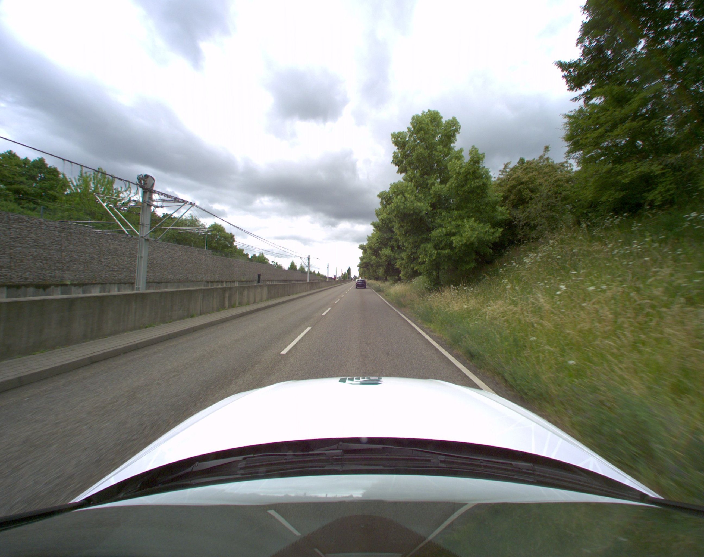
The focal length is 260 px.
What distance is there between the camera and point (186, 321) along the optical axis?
8798 mm

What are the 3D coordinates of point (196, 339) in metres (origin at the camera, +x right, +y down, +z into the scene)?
(-4.23, 1.62, 6.95)

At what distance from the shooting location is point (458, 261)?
12457 millimetres

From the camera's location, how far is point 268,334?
7365 millimetres

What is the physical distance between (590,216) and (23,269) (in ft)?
82.0

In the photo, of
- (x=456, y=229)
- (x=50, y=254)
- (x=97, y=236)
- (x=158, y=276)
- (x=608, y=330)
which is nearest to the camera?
(x=608, y=330)

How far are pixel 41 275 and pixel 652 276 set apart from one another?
2257cm

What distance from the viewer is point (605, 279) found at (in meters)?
5.45

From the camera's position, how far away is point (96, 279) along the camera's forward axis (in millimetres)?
15634

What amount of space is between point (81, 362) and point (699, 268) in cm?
1122

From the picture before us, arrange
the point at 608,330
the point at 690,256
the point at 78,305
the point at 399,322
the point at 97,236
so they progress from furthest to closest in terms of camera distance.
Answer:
the point at 97,236 → the point at 399,322 → the point at 78,305 → the point at 690,256 → the point at 608,330

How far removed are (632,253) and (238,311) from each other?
13185mm

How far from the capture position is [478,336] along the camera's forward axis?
178 inches

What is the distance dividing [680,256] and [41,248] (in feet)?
75.8

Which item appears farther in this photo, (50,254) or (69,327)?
(50,254)

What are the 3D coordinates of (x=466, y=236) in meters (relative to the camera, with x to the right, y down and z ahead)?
(4.48, -1.62, 10.77)

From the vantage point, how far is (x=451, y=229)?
11.7m

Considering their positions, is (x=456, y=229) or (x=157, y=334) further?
(x=456, y=229)

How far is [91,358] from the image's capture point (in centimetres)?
498

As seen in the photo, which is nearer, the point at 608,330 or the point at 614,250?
the point at 608,330

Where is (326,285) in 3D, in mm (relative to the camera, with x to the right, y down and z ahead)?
(-5375, 1537, 46224)

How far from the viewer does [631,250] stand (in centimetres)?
707

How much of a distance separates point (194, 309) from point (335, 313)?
5.43 metres
